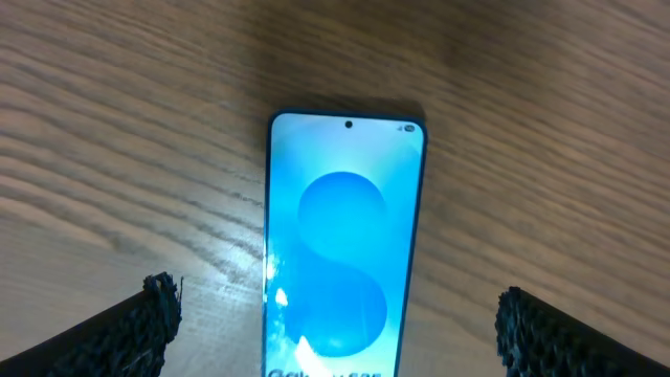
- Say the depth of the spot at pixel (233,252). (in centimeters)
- 17.8 cm
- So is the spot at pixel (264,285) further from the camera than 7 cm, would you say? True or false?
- True
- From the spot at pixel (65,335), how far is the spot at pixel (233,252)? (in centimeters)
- 11.2 cm
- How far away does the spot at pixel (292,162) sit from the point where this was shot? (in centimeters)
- 16.1 cm
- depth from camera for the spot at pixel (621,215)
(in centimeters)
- 18.4 cm
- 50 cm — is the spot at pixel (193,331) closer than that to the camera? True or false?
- True
